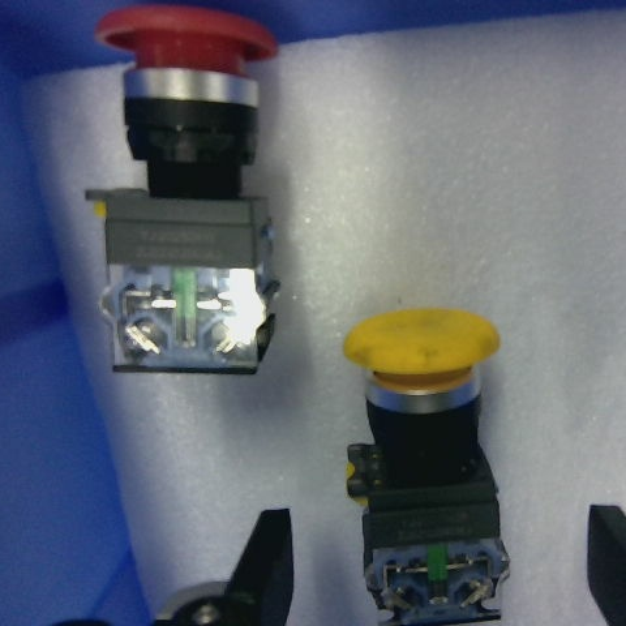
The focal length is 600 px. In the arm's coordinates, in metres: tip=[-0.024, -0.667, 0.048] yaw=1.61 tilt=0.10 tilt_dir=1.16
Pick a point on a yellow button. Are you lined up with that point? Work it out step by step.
Yellow button: pixel (424, 445)
Where the gripper would land: (436, 532)
Gap right in the image ≈ -0.003 m
Gap up in the image ≈ 0.025 m
Image right, in the arm's axes = (cos(yaw), sin(yaw)) = (cos(1.61), sin(1.61)) = (-0.039, 0.999)
Image up, in the arm's axes = (-sin(yaw), cos(yaw)) = (-0.999, -0.039)
Move = gap right · image right + gap up · image up = -0.003 · (-0.039, 0.999) + 0.025 · (-0.999, -0.039) = (-0.025, -0.004) m
New position = tip + move = (-0.024, -0.667) + (-0.025, -0.004) = (-0.049, -0.671) m
Distance to move = √((-0.025)² + (-0.004)²) = 0.025 m
Lined up (within 0.02 m)? 0.025 ≥ 0.02, so no
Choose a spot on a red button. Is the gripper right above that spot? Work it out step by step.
Red button: pixel (188, 196)
Where the gripper would land: (436, 532)
Gap right in the image ≈ -0.057 m
Gap up in the image ≈ 0.087 m
Image right, in the arm's axes = (cos(yaw), sin(yaw)) = (cos(1.61), sin(1.61)) = (-0.039, 0.999)
Image up, in the arm's axes = (-sin(yaw), cos(yaw)) = (-0.999, -0.039)
Move = gap right · image right + gap up · image up = -0.057 · (-0.039, 0.999) + 0.087 · (-0.999, -0.039) = (-0.085, -0.060) m
New position = tip + move = (-0.024, -0.667) + (-0.085, -0.060) = (-0.109, -0.727) m
Distance to move = √((-0.085)² + (-0.060)²) = 0.104 m
Lined up (within 0.02 m)? 0.104 ≥ 0.02, so no
